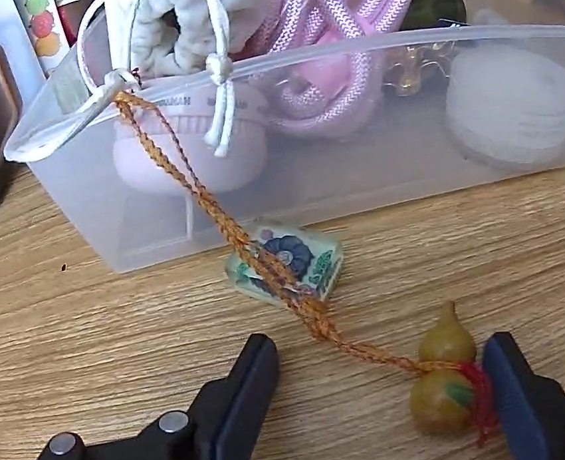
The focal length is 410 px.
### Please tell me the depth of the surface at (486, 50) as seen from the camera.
10.5 centimeters

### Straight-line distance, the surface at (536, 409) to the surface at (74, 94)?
19.2 centimeters

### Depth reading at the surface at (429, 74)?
11.2 centimeters

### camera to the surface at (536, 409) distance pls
6.8 centimeters

